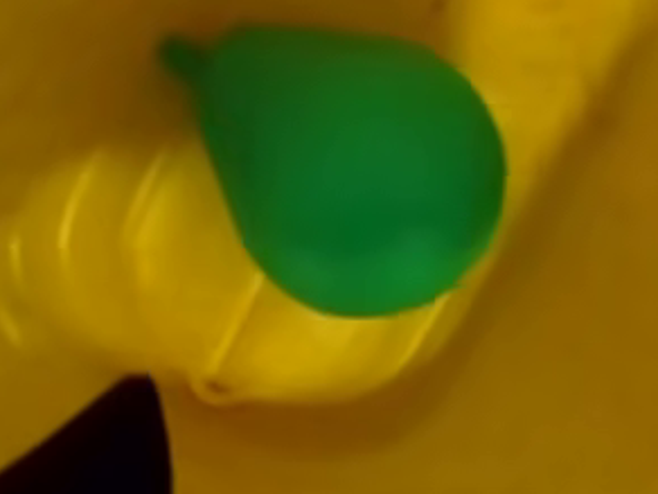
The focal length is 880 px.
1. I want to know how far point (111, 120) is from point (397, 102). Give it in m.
0.082
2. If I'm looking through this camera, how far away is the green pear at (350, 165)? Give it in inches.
7.1
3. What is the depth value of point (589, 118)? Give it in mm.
236
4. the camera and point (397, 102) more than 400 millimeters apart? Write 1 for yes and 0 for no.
0
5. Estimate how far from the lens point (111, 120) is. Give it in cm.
22.4
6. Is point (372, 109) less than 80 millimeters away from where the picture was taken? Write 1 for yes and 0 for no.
0
